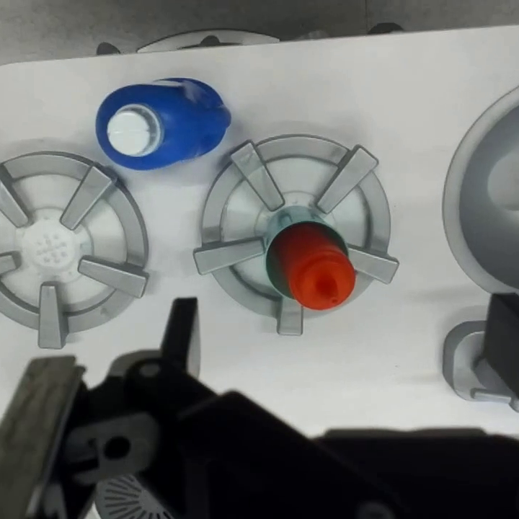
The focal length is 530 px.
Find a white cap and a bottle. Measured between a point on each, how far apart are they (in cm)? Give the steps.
White cap: at (134, 131), depth ≈ 23.5 cm
Bottle: at (321, 278), depth ≈ 26.5 cm
Offset across the image ≈ 11.0 cm
Depth offset = 26.5 - 23.5 = 3.0 cm
Straight-line distance = √(offset across the image² + depth offset²) = √(11.0² + 3.0²) = 11.4 cm
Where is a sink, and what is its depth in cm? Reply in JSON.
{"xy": [455, 179], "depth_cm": 36.6}
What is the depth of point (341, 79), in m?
0.351
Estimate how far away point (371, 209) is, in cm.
36.7
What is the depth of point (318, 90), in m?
0.353
